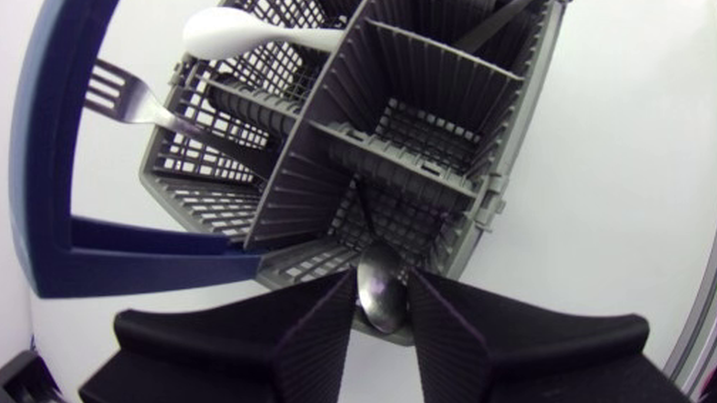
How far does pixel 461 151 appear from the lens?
0.21 meters

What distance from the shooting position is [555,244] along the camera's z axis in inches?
7.90

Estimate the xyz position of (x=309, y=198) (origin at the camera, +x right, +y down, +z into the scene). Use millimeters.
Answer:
(-26, -1, 172)

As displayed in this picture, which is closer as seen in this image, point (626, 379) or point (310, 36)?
point (626, 379)

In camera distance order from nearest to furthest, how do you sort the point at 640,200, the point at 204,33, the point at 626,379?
the point at 626,379, the point at 204,33, the point at 640,200

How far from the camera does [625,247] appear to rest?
0.19 meters

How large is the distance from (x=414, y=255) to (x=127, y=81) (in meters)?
0.20

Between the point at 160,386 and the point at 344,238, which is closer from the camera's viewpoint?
the point at 160,386

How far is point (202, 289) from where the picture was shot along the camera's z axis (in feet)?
0.85

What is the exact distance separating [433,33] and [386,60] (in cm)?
4.8

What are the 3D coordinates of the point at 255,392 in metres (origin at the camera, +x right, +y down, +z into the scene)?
(-0.015, 0.026, 0.037)

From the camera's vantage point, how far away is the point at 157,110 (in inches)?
5.16

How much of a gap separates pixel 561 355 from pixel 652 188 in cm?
25.9

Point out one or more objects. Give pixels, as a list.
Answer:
- metal spoon [381,301]
- blue curved strip [54,173]

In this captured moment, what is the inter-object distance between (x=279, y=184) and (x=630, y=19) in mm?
334

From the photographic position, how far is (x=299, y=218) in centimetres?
17.2

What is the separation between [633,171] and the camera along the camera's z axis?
186 millimetres

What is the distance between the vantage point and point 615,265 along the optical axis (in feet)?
0.62
